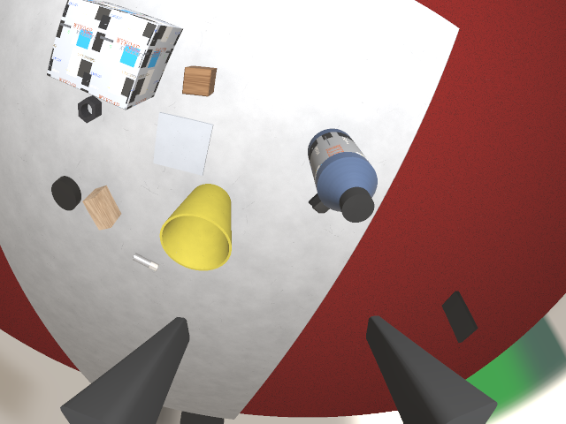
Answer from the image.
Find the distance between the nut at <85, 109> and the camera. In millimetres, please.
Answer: 286
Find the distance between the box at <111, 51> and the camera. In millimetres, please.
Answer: 195
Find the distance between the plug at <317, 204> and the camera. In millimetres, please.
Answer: 378
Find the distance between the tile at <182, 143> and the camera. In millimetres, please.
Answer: 329
